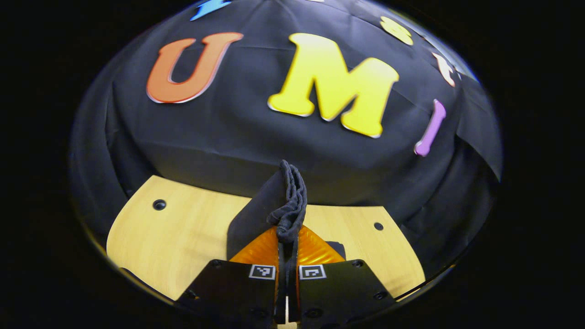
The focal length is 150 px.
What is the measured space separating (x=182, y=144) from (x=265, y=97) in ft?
1.00

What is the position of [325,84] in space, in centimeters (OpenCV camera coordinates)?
(8.5, -23.9, 31.0)

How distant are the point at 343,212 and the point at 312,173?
0.948 ft

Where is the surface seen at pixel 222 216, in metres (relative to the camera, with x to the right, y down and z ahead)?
(-0.226, 0.186, 0.418)

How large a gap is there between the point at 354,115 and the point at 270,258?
1.360ft

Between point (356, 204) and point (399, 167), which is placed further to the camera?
point (356, 204)

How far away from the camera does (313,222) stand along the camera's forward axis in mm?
502

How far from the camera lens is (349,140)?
15.91 inches

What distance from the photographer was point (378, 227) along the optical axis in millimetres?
530

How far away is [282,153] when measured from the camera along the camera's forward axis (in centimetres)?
41.6

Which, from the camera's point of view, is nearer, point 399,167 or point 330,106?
point 330,106

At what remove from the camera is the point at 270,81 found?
11.98 inches

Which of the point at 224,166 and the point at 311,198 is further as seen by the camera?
the point at 311,198

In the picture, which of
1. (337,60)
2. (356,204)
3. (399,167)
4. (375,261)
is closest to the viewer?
(337,60)

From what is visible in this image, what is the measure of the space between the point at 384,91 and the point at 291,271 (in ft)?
1.66

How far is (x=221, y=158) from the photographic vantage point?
0.41 metres

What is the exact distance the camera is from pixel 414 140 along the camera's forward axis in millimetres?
438

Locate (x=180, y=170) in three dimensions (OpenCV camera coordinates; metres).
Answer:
(-0.402, 0.013, 0.421)

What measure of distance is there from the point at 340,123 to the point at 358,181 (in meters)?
0.27

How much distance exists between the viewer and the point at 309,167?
0.45 metres

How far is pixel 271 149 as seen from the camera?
40.6 cm

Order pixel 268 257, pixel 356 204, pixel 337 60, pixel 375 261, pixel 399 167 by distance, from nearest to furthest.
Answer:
pixel 268 257, pixel 337 60, pixel 375 261, pixel 399 167, pixel 356 204

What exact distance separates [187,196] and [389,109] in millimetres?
780
